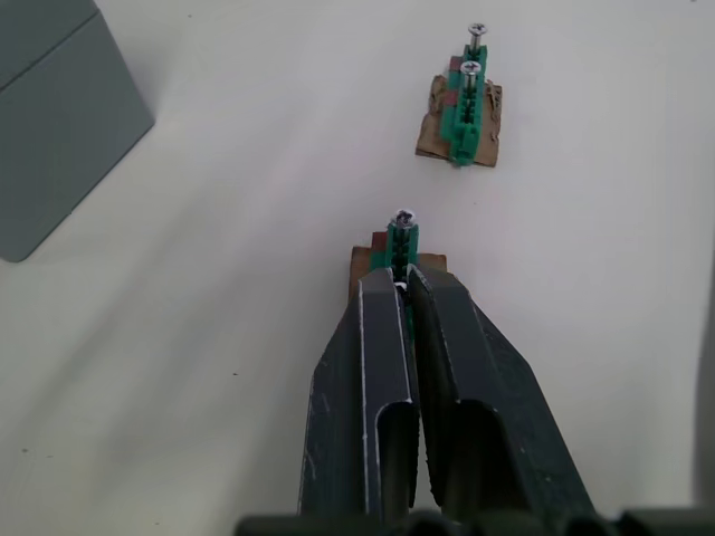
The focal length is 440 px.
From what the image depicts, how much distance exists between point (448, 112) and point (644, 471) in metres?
0.11

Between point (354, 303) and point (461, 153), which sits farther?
point (461, 153)

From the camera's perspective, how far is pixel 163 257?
12.0 centimetres

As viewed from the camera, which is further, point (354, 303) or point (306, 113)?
point (306, 113)

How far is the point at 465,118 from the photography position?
0.14 meters

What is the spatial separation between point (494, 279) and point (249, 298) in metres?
0.06

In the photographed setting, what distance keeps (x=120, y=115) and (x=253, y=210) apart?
5.5 cm

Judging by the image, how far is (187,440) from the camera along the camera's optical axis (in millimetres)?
96

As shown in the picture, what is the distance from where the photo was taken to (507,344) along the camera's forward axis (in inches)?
2.70

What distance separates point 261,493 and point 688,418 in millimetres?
94

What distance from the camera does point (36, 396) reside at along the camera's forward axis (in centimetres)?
10.1

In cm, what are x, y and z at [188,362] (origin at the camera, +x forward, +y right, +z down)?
(10.5, -4.1, 2.4)

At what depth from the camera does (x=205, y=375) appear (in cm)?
10.3

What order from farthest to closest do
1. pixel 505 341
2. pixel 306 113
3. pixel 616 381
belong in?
pixel 306 113, pixel 616 381, pixel 505 341

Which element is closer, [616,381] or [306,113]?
[616,381]

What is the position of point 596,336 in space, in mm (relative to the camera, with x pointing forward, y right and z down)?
(104, 57, 17)

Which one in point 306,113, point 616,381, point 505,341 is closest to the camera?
point 505,341

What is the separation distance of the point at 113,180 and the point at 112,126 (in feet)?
0.06

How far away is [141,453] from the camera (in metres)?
0.10

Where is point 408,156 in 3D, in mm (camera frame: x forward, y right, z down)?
(136, 16, -34)

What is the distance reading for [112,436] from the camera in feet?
0.32

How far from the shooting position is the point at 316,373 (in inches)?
2.92

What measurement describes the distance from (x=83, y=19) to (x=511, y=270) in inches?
5.19
